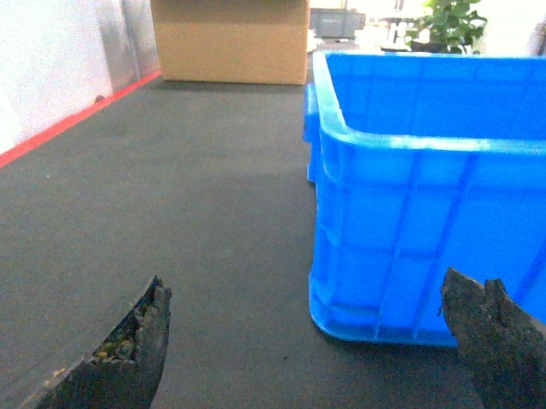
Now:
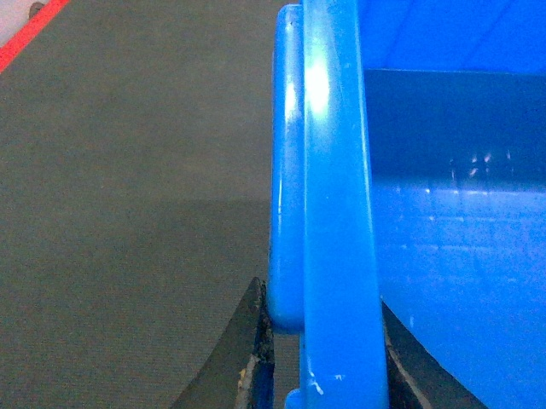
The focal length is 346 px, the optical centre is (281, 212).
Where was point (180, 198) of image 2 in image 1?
[217, 176]
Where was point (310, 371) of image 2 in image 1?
moved
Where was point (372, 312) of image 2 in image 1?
moved
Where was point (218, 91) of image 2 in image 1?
[241, 132]
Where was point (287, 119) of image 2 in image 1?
moved
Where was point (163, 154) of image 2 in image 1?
[201, 158]
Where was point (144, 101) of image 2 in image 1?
[184, 136]
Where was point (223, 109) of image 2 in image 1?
[246, 139]
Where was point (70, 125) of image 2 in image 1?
[128, 146]
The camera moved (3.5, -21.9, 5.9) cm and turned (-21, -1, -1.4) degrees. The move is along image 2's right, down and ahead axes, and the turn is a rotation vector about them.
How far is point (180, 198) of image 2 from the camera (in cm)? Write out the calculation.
Match in image 1: (217, 176)
Lens distortion: small
Without the rotation = (217, 176) rotated by (21, 1, 1.4) degrees = (219, 35)
Shift in y = 35 - 198 = -163 px
Pixels from centre = 35 - 212 = -177 px
Depth = (focal length × move down - pixels from centre × move ahead) / shift = (346 × (-21.9) - (-177) × 5.9) / (-163) = (-7577.4 - (-1044.3)) / (-163) = -6533.1 / (-163) = 40.1 cm
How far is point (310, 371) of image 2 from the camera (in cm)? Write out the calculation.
Match in image 1: it moved, so can't triangulate
Depth by eye ≈ 6.2 cm
